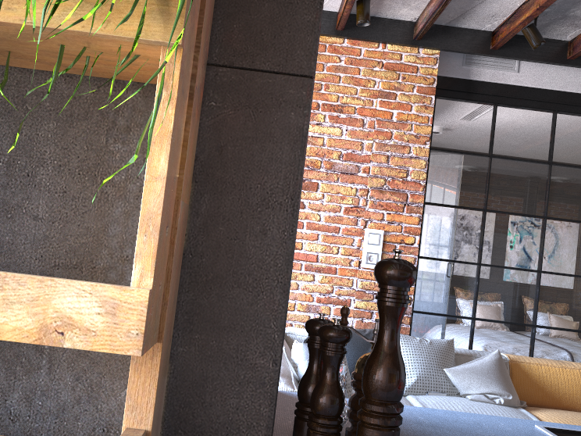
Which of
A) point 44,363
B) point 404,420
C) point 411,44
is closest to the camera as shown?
point 44,363

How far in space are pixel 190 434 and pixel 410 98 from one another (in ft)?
13.1

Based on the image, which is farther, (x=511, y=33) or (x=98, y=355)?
(x=511, y=33)

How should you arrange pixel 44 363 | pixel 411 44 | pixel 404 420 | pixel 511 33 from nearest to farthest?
1. pixel 44 363
2. pixel 404 420
3. pixel 511 33
4. pixel 411 44

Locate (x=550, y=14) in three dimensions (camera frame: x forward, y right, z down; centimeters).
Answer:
(423, 157, -123)

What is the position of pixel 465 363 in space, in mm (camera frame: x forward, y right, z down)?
(4067, 1016, 848)

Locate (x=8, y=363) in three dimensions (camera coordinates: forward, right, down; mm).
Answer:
(906, -373, 193)

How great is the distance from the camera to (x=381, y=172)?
4592 millimetres

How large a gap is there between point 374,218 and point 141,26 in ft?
12.9

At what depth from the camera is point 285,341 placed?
396cm

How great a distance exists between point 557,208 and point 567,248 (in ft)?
0.93

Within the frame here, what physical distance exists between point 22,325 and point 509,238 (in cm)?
449

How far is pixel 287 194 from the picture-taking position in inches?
36.8

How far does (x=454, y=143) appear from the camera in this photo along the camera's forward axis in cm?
483

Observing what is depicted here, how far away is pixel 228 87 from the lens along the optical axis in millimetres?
938

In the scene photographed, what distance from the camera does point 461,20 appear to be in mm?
4495

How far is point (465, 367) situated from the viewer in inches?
156

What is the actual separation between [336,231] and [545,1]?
1832mm

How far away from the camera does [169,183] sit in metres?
0.76

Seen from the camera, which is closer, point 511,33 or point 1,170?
point 1,170

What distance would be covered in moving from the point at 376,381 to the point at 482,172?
413 centimetres

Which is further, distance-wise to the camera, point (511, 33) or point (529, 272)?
point (529, 272)

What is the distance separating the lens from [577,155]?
4870 millimetres
